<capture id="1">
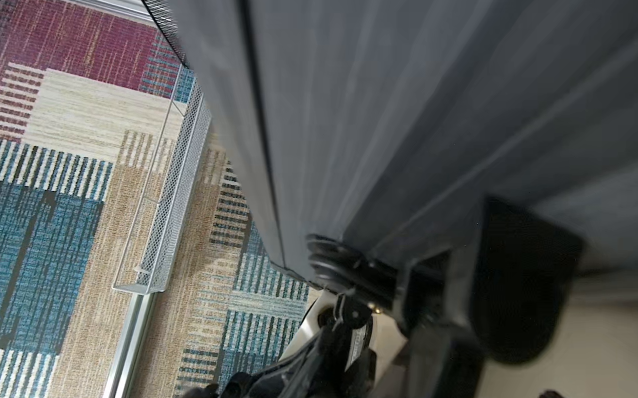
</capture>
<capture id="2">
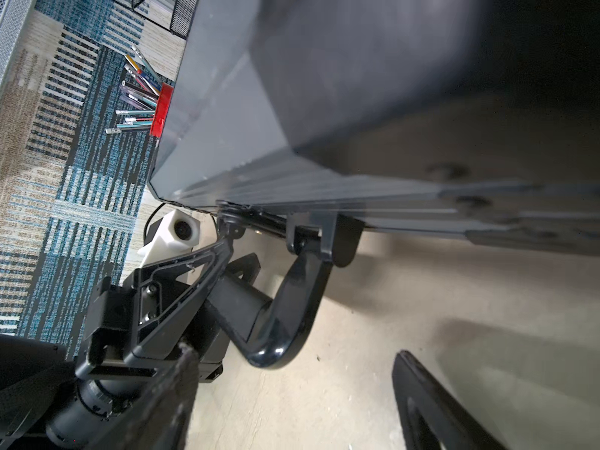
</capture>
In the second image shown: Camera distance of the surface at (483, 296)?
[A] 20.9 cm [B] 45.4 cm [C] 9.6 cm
C
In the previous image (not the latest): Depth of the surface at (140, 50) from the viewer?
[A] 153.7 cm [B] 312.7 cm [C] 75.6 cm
C
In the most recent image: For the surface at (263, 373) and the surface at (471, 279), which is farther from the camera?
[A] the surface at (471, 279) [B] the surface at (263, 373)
B
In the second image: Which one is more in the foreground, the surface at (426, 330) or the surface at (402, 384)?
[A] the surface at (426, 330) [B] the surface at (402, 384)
B
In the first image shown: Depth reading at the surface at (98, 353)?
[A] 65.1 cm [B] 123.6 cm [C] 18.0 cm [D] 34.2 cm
A
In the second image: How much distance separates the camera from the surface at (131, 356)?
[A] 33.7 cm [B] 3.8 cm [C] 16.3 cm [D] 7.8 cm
C
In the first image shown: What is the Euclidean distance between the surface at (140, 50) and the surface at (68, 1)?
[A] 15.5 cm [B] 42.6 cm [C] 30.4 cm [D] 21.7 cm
A
